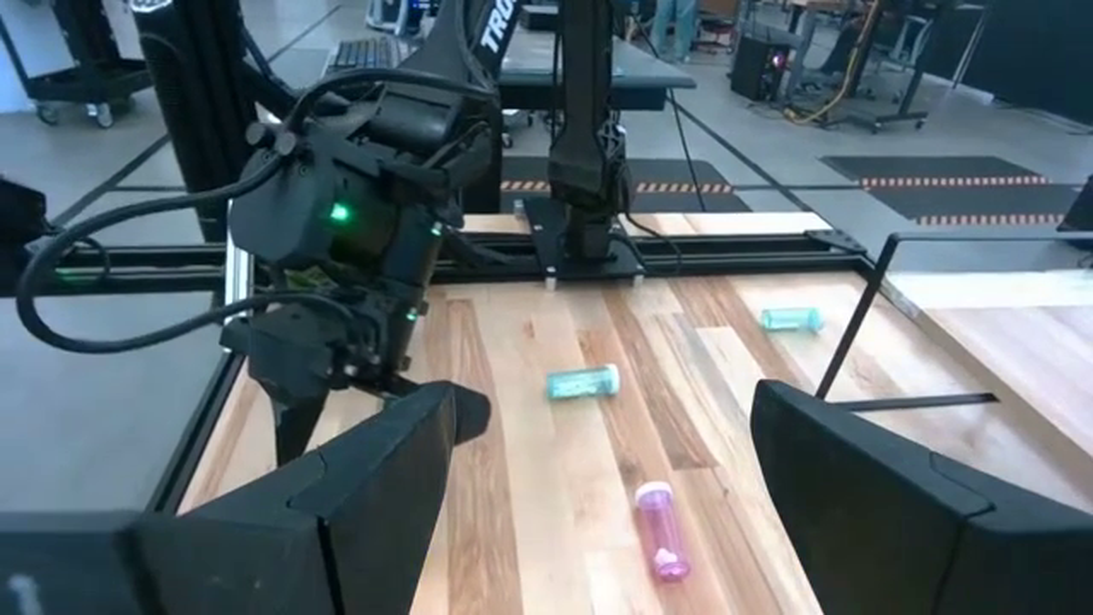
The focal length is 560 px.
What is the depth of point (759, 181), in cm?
333.2
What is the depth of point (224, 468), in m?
0.416
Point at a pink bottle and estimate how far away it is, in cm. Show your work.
Location: (654, 492)
Endpoints: (650, 482), (673, 580)
Span in the image = sqrt((673 - 650)**2 + (580 - 482)**2) = 101 px
Real span ~ 6.5 cm
Depth = focal length * real span / span in the image = 560 * 6.5 / 101 = 36.0 cm
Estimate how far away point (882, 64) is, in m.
4.349
